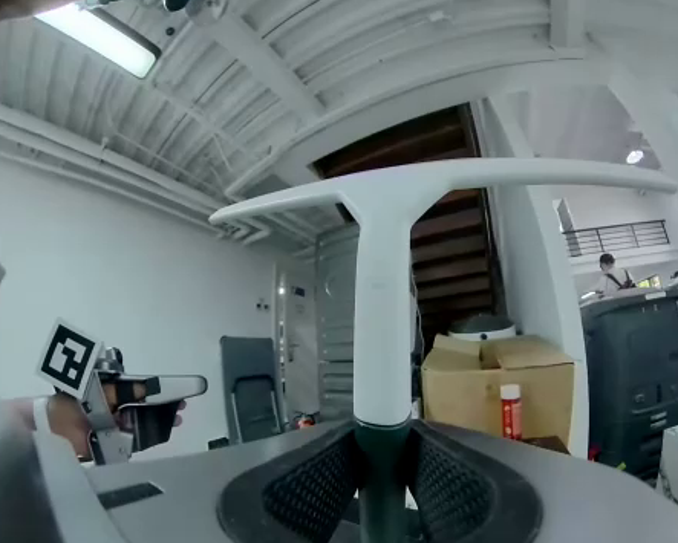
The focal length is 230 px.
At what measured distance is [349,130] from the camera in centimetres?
152.2

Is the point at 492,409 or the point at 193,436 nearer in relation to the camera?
the point at 492,409

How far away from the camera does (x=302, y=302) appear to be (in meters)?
3.18

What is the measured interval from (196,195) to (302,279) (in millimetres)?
1732

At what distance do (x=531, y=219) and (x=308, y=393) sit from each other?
2980 millimetres

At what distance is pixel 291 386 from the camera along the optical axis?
264.4cm

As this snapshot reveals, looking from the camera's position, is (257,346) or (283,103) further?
(257,346)

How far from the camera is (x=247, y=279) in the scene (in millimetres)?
2717

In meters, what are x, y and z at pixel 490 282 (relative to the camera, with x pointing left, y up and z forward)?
(-1.613, -0.081, 2.135)

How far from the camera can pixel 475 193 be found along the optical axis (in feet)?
5.46

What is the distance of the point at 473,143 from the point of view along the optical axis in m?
1.46

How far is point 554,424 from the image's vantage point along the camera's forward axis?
0.43 metres

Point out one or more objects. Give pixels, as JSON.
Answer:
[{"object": "long white blade", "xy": [444, 184]}]

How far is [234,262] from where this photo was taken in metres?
2.64

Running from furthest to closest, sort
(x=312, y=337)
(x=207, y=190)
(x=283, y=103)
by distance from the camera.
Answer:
(x=312, y=337) → (x=207, y=190) → (x=283, y=103)

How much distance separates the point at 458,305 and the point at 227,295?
8.633 ft

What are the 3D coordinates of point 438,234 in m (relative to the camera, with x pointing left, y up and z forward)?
(-0.916, 0.366, 2.034)

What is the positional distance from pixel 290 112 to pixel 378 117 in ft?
2.18
